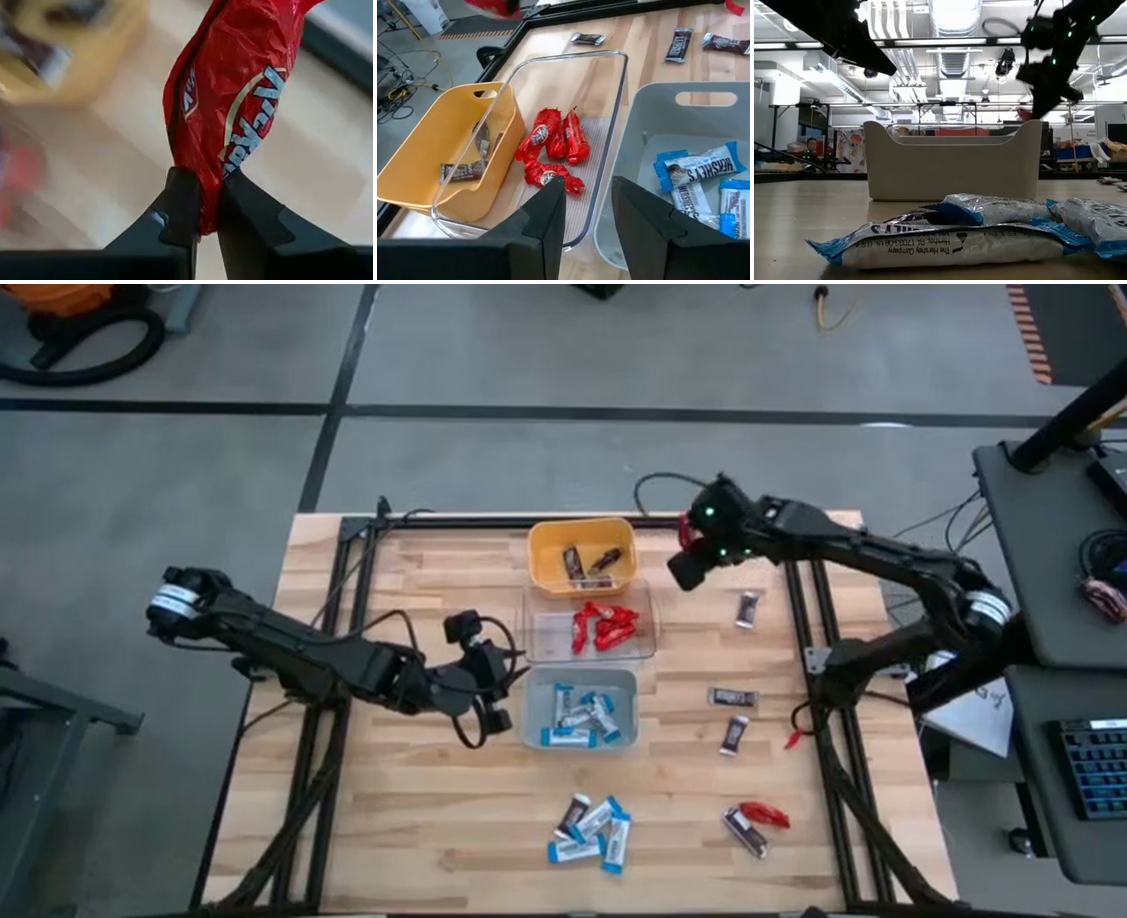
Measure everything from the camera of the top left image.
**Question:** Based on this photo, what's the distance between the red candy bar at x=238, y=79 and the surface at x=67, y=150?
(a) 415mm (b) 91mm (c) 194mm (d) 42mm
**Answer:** (c) 194mm

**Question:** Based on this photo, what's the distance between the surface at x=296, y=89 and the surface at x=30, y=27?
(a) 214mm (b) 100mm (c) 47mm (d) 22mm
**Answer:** (a) 214mm

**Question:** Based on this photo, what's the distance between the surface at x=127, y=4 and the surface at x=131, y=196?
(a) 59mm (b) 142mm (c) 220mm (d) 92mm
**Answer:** (b) 142mm

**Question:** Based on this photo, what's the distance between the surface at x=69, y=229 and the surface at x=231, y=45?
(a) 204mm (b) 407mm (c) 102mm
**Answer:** (a) 204mm

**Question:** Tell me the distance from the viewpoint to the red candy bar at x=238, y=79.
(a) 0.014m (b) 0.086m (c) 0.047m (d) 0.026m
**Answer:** (b) 0.086m

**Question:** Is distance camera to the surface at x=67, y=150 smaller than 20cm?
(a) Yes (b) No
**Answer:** (b) No

